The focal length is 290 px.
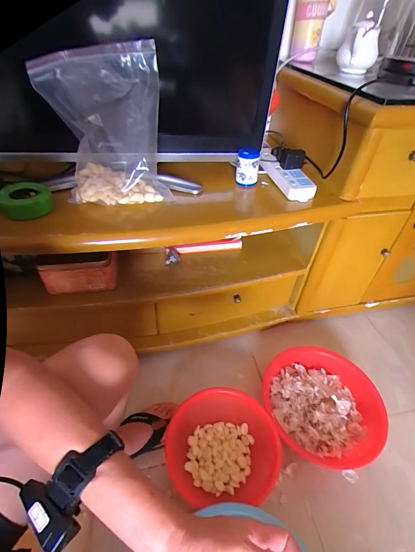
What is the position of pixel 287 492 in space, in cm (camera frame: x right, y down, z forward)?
(19.2, 52.1, 69.7)

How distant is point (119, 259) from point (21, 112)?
1.404ft

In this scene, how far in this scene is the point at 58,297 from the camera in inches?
29.32

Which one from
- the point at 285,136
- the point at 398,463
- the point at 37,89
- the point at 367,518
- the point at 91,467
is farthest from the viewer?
the point at 285,136

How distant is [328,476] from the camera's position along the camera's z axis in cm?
72.7

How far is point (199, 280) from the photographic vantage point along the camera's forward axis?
0.814 meters

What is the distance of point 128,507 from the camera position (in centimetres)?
28.3

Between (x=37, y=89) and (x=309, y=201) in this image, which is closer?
(x=37, y=89)

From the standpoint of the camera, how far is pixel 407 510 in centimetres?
68.7

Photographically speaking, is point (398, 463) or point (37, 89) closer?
point (37, 89)

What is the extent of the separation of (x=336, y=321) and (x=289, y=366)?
32.9 centimetres

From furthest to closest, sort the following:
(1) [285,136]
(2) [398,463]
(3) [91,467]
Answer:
(1) [285,136]
(2) [398,463]
(3) [91,467]

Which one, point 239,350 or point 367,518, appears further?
point 239,350

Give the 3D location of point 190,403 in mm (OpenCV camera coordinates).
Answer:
(-46, 343, 778)

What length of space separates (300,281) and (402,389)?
1.517ft

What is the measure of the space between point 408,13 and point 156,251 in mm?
817

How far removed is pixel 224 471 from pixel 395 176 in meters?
0.815

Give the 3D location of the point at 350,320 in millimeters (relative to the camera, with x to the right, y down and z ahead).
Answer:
(543, 168, 1098)

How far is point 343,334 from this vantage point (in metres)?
1.052

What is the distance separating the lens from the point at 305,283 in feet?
2.956

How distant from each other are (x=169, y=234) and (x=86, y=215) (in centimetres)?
21.3

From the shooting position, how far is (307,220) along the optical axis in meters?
0.681

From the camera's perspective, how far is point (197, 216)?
75.1 centimetres
